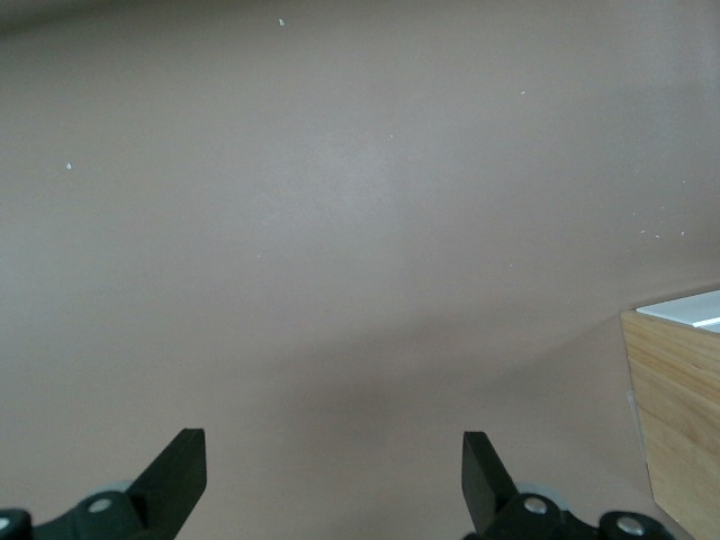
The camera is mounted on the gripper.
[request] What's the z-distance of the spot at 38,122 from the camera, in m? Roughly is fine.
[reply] 0.53 meters.
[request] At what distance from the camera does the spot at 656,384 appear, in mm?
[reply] 502 millimeters.
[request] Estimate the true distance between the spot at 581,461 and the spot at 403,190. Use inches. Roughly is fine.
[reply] 16 inches.
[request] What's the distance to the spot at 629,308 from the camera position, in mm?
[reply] 540 millimeters.
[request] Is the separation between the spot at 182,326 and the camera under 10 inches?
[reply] Nope.
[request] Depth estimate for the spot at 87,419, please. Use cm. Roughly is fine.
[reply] 56 centimeters.
